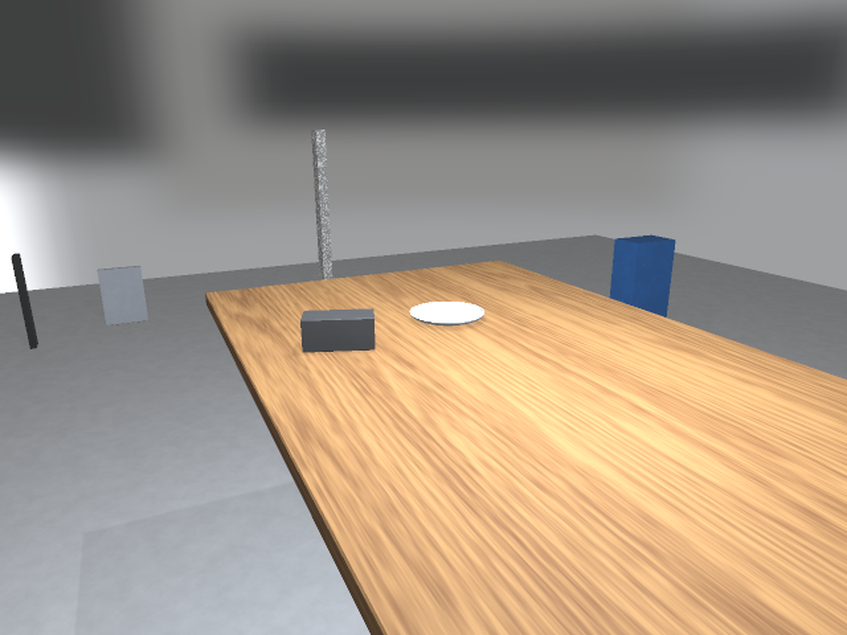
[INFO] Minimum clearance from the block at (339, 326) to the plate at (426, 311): 10.4 centimeters
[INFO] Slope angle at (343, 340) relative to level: 90 degrees
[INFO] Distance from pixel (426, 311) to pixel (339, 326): 26.2 centimeters
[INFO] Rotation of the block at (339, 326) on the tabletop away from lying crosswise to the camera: 5 degrees
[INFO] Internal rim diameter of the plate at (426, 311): 14.1 centimeters
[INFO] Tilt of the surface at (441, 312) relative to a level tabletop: 2 degrees
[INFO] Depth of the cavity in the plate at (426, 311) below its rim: 1.1 centimeters
